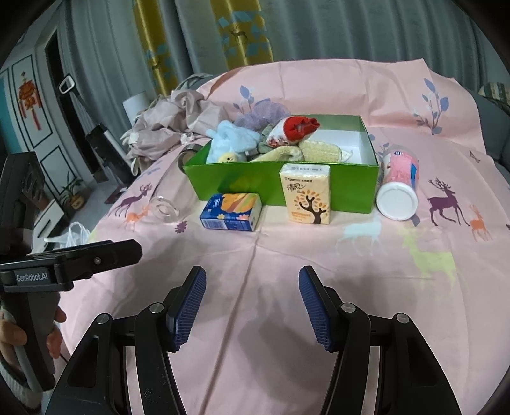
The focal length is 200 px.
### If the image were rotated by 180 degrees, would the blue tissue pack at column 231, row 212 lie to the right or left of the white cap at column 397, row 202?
right

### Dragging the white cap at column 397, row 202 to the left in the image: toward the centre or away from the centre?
toward the centre

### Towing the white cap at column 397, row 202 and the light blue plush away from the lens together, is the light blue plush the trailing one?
no

